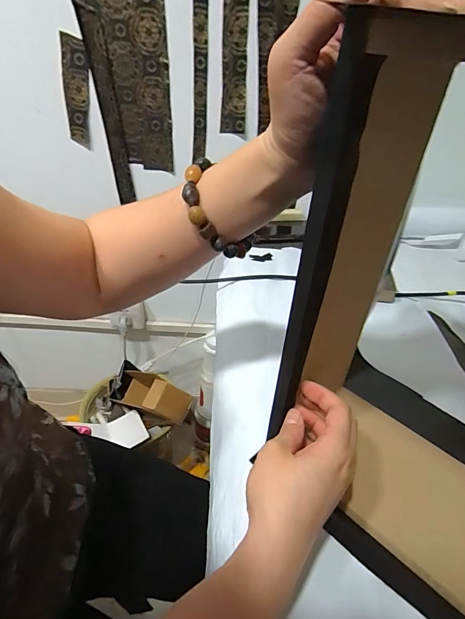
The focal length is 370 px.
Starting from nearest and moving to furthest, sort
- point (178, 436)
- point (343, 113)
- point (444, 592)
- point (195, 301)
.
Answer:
1. point (343, 113)
2. point (444, 592)
3. point (195, 301)
4. point (178, 436)

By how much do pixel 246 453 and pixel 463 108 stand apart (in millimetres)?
612

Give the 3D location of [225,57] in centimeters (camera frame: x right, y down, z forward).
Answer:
(-1.2, -45.0, 71.7)

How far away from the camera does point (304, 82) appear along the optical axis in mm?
220

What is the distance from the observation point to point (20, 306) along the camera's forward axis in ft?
1.048

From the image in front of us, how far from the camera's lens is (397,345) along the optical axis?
1.698 feet

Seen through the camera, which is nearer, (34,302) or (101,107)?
(34,302)

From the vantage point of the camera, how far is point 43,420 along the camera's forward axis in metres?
0.449

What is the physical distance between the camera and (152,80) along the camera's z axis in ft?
2.390

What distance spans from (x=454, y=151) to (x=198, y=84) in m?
0.480

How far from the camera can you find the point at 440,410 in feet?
1.415

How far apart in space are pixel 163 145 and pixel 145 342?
531mm

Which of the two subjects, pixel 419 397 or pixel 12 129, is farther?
pixel 12 129

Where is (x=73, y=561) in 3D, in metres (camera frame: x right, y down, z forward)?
(-0.152, 0.242, 0.336)

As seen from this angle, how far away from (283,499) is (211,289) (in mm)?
764

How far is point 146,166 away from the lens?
0.810 m

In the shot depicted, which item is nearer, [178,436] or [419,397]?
[419,397]

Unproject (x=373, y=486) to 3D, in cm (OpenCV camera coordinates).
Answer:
(13.2, 16.7, 33.6)

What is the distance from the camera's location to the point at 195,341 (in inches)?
40.75

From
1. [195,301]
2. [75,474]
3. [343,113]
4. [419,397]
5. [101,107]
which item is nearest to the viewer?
[343,113]

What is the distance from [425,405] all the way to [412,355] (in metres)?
0.082

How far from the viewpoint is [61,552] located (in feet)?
1.089

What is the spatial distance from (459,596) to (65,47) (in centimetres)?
92.8
